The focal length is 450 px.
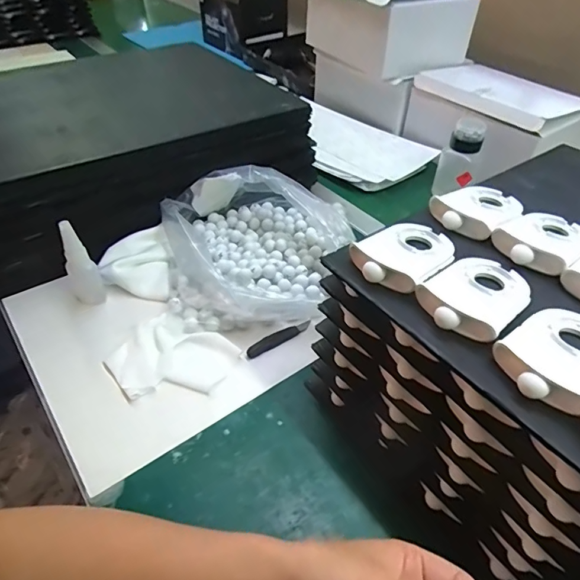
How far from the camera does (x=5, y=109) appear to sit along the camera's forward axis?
540mm

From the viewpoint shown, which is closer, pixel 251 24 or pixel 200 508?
pixel 200 508

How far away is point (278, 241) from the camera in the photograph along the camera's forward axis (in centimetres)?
57.5

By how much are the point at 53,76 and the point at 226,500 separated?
1.955 ft

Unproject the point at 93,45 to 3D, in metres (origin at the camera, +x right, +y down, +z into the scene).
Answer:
(-0.539, -0.671, 1.241)

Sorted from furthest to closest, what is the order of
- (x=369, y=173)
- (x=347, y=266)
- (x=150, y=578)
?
1. (x=369, y=173)
2. (x=347, y=266)
3. (x=150, y=578)

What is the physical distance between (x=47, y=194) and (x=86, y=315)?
136mm

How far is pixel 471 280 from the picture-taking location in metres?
0.318

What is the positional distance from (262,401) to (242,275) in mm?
149

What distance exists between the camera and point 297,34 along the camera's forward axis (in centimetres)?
114.5

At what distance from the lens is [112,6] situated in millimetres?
1464

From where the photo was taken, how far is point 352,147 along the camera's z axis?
0.821 meters

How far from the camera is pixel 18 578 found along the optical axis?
0.281 m

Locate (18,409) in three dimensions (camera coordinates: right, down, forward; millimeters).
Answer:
(-592, 261, 985)

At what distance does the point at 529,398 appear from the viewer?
0.253 m

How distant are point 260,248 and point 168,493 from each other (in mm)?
304

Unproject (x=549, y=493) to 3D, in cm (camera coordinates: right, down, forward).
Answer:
(15.1, 11.9, 26.4)

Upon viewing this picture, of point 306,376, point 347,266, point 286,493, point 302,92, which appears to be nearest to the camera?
point 347,266

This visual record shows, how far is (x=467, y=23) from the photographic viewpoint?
75.6cm

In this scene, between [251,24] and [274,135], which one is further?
[251,24]

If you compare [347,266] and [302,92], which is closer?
[347,266]

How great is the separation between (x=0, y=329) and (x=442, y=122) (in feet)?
3.154

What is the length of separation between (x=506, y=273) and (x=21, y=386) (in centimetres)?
106.6
